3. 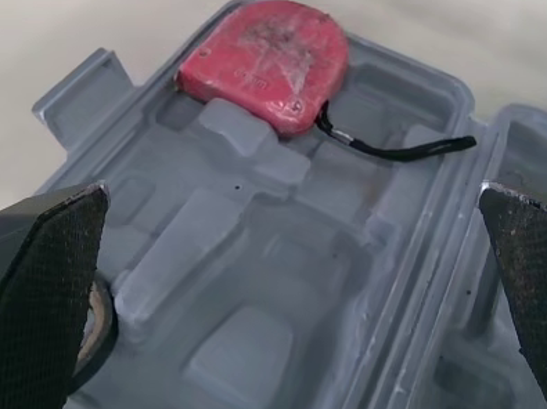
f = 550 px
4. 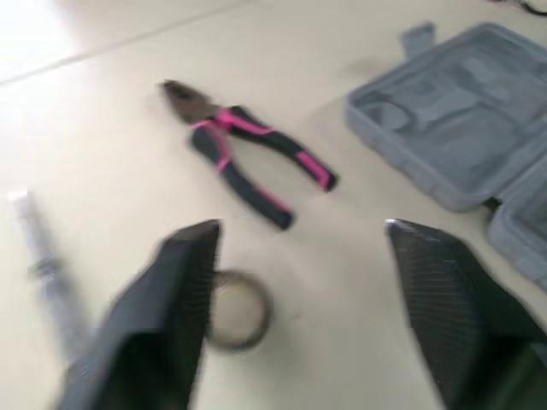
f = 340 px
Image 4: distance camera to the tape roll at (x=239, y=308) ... 177 millimeters
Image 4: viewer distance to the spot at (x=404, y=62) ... 272 millimeters
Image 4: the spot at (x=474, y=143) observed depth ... 243 millimeters
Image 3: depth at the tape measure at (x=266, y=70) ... 220 millimeters
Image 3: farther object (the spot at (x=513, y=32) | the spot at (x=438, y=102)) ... the spot at (x=513, y=32)
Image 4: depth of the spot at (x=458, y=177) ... 223 millimeters
